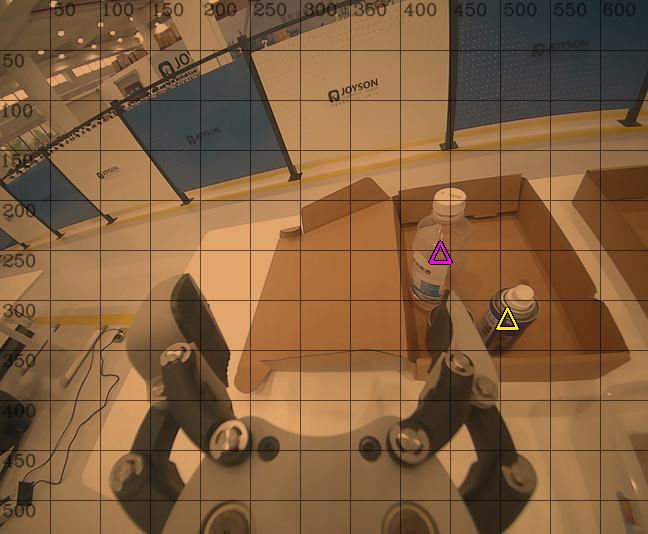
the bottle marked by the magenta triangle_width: 0.059 m
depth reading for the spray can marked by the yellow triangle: 0.237 m
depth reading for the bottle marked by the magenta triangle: 0.262 m
